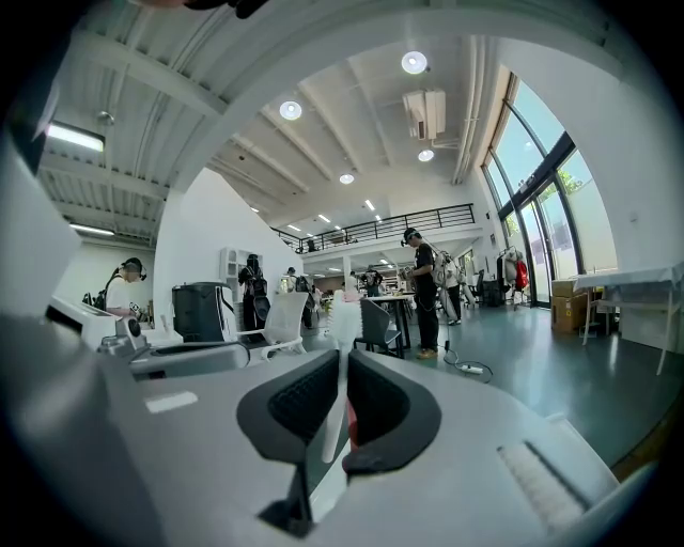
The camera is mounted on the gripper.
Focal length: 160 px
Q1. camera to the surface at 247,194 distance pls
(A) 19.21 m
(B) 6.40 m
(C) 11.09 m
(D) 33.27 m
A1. (B)

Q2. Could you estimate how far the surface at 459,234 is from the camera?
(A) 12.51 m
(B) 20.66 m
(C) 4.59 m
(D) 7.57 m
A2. (C)

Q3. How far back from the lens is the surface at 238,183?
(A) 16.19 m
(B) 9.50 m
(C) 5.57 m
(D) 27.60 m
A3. (C)

